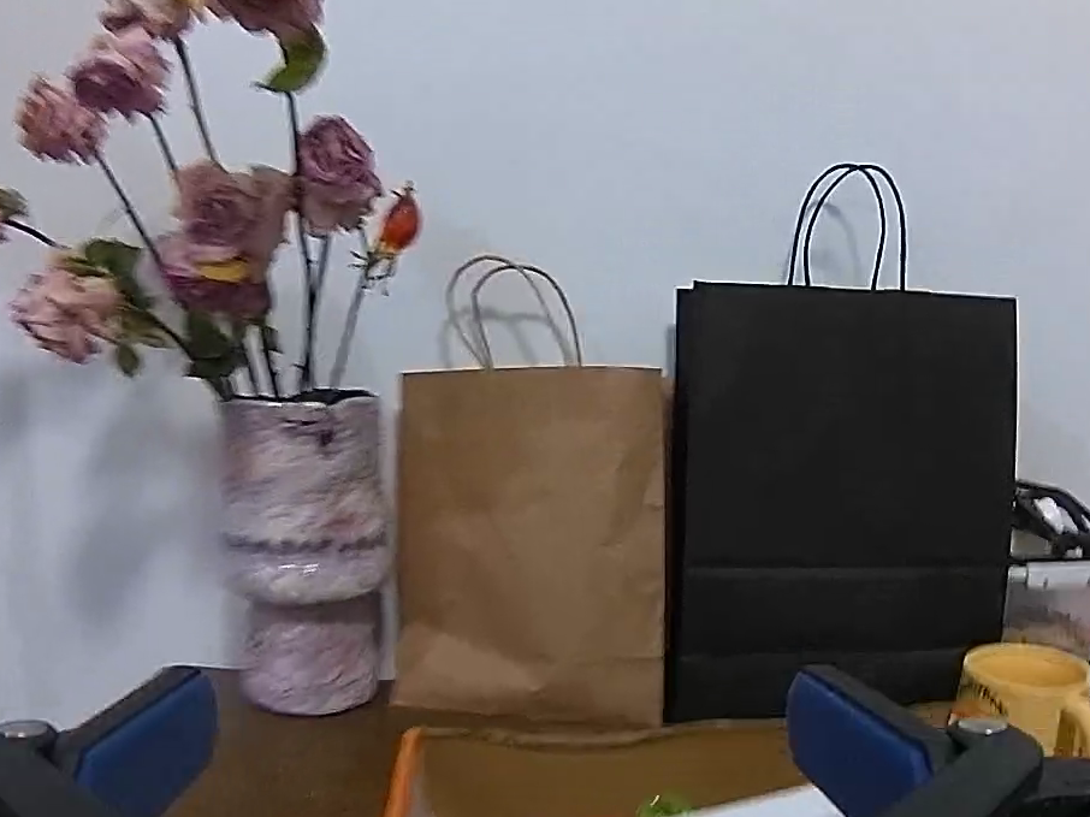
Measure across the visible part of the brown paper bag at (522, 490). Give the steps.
Actual span: about 20.6 cm
Edge pixels: (399, 489), (663, 492)
Apparent span = sqrt((663 - 399)^2 + (492 - 489)^2) = 264 px
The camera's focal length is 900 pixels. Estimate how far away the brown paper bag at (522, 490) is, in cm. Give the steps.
Depth = focal length * actual span / apparent span = 900 * 20.6 / 264 = 70.2 cm
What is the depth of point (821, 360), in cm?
60.2
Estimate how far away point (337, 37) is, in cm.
70.9
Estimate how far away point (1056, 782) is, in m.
0.083
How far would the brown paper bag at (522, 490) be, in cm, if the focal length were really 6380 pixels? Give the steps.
Depth = focal length * actual span / apparent span = 6380 * 20.6 / 264 = 497.8 cm
